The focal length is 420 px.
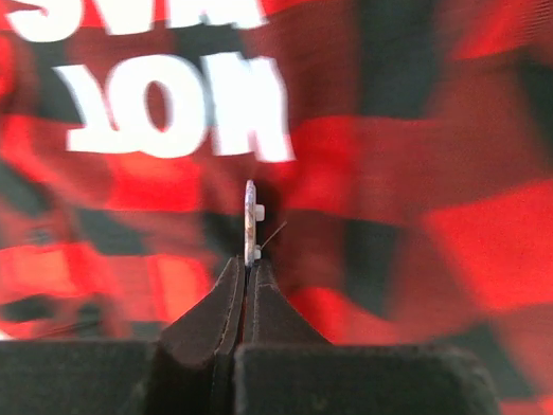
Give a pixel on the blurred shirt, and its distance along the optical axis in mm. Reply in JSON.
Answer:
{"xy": [478, 244], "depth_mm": 124}

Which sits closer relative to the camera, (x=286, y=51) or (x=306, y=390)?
(x=306, y=390)

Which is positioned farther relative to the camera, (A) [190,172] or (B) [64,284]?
(B) [64,284]

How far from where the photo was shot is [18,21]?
0.528ft

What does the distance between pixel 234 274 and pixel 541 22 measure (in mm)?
101

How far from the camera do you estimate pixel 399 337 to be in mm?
151

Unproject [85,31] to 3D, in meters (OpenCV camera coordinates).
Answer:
(-0.072, -0.066, 0.154)

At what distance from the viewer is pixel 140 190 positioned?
174mm

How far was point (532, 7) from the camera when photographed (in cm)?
9.8

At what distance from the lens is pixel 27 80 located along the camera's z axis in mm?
174

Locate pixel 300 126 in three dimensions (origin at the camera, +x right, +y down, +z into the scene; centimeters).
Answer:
(0.8, -2.8, 14.3)

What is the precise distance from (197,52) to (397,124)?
73 millimetres

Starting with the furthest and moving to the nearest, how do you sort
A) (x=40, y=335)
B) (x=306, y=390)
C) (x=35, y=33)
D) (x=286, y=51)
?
(x=40, y=335), (x=35, y=33), (x=286, y=51), (x=306, y=390)

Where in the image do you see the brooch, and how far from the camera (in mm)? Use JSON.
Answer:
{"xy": [250, 216], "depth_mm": 141}

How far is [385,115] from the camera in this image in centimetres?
12.8

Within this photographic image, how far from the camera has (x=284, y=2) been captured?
126 millimetres

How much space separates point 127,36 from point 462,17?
112 millimetres

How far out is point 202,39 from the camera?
14.3 cm
